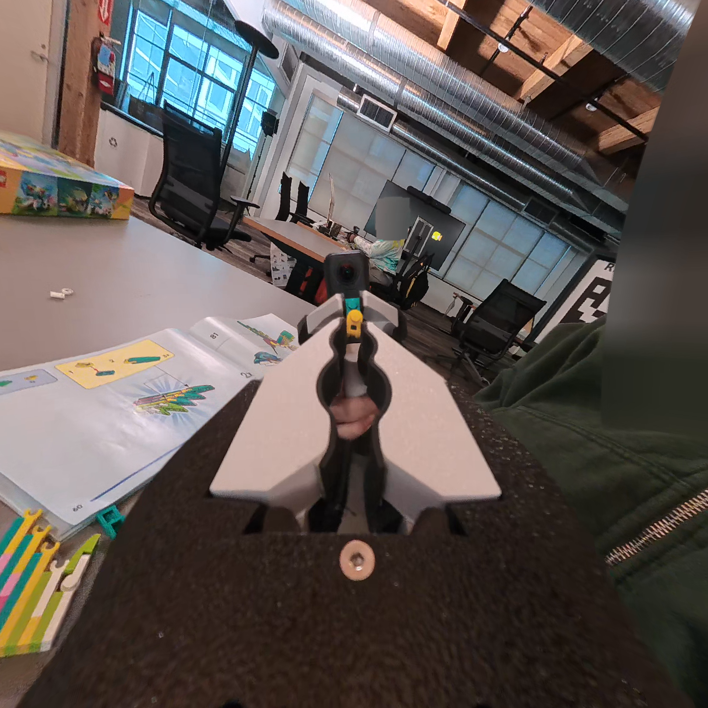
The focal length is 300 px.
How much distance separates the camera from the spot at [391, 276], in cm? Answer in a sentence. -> Seen from the camera, the spot at [391, 276] lies at a depth of 330.6 cm.
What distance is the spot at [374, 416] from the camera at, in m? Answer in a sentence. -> The distance from the camera to the spot at [374, 416] is 0.244 m.
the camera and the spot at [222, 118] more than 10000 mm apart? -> No.
